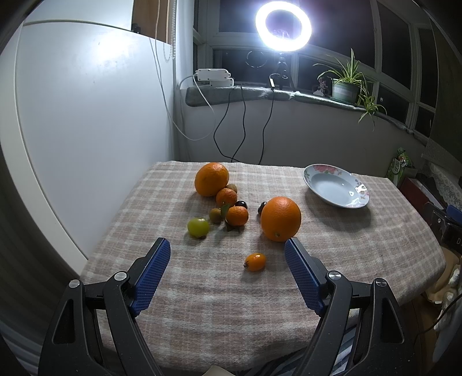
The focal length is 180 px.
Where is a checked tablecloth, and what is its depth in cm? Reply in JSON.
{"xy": [219, 301], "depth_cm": 19.0}
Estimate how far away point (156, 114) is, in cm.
50.6
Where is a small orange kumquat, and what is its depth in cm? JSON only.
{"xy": [255, 261], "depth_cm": 22.0}
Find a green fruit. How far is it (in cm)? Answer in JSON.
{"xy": [198, 227], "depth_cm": 27.0}
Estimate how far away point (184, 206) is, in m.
0.340
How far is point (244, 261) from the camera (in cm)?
24.2
